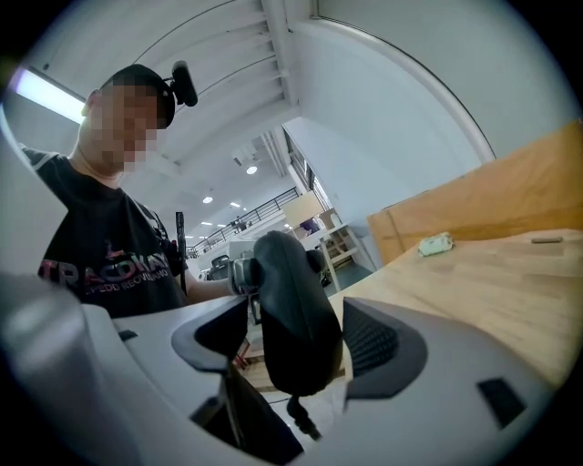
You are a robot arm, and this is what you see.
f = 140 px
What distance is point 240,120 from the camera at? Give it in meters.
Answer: About 1.5 m from the camera.
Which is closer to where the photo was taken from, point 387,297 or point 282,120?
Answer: Should be point 387,297.
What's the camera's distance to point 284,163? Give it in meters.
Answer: About 5.0 m.
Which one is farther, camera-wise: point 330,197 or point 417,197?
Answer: It would be point 330,197.
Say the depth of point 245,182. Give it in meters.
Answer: 5.2 m, roughly.
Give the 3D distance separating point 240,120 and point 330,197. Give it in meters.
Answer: Roughly 1.9 m.
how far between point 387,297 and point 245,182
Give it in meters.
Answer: Close to 5.6 m.
